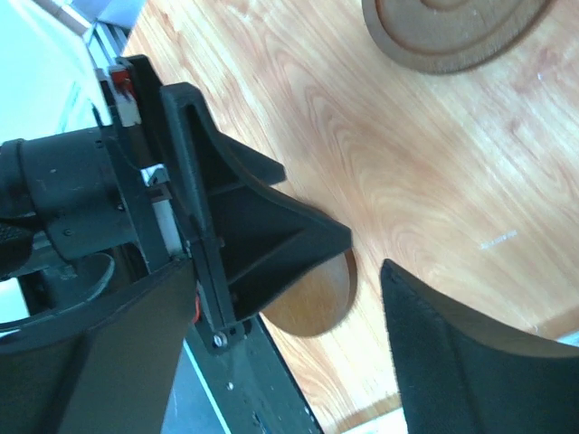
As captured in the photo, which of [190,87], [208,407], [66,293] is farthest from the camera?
[208,407]

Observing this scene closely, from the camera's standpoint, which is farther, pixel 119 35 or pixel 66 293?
pixel 119 35

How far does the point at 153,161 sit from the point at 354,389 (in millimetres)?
241

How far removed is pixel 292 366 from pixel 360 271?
119 mm

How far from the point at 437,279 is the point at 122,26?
46.6 centimetres

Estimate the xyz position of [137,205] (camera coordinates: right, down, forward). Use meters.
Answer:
(-0.063, -0.005, 0.163)

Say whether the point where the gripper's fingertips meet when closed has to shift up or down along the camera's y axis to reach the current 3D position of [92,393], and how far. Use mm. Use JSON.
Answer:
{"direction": "down", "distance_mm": 17}

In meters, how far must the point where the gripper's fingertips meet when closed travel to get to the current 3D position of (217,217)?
0.04

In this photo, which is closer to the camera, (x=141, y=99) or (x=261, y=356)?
(x=141, y=99)

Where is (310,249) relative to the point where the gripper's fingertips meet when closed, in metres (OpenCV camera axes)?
(0.012, -0.003, 0.046)

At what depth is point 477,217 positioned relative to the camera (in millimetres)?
230

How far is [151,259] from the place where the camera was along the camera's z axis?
174mm

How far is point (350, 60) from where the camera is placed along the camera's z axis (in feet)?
0.88

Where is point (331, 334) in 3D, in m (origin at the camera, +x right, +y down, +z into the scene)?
(0.034, 0.094, 0.312)

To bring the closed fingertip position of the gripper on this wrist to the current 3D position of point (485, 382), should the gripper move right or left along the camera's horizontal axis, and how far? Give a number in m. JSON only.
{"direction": "right", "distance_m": 0.034}

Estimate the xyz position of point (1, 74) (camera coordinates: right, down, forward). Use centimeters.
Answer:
(-34.2, -16.9, 46.7)

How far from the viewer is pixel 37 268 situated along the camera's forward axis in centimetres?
16.8

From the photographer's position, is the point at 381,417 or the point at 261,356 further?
the point at 261,356

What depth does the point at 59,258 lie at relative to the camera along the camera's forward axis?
0.559 feet

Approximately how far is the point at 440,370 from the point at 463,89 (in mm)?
192

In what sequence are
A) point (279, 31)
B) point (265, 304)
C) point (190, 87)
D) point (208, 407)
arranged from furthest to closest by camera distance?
1. point (208, 407)
2. point (279, 31)
3. point (265, 304)
4. point (190, 87)

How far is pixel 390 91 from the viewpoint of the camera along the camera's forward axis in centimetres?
25.4

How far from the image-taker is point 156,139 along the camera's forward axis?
0.495ft

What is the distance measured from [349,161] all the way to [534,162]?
4.59 inches

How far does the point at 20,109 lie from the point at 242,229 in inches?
19.91

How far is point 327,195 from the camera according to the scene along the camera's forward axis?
0.30m

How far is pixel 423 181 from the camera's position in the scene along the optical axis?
24.8 cm
